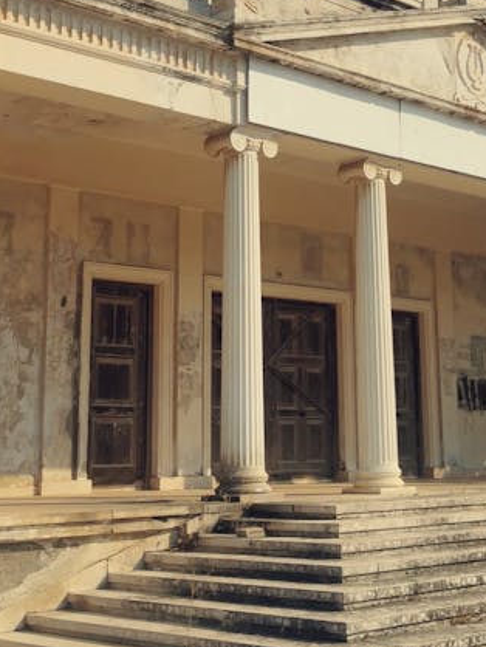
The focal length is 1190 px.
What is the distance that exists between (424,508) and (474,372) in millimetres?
7719

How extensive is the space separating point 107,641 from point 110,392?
207 inches

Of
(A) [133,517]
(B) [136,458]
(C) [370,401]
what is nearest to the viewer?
(A) [133,517]

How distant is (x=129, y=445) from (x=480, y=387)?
638cm

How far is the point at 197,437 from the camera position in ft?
45.2

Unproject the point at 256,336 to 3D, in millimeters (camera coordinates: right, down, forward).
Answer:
(119, 106, 10418)

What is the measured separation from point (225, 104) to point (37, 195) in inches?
119

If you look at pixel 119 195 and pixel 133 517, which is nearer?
pixel 133 517

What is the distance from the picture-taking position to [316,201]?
14796mm

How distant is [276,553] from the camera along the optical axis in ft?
29.4

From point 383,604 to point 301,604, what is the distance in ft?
1.75

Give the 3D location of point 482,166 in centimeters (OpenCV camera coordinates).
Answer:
(262, -171, 1282)

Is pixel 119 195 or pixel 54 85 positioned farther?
pixel 119 195

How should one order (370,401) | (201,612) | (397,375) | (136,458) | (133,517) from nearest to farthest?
(201,612) → (133,517) → (370,401) → (136,458) → (397,375)

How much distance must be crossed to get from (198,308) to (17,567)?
5.47 meters

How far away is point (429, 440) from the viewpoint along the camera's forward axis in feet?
55.6

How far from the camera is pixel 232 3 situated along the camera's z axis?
410 inches

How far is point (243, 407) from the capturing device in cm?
1035

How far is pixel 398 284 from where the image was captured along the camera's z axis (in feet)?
54.7

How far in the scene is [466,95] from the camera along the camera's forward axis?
12.7 m

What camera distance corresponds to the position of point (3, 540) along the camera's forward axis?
28.9 feet

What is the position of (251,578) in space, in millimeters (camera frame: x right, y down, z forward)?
(72, 1782, 8714)

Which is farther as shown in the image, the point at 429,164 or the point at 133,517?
the point at 429,164
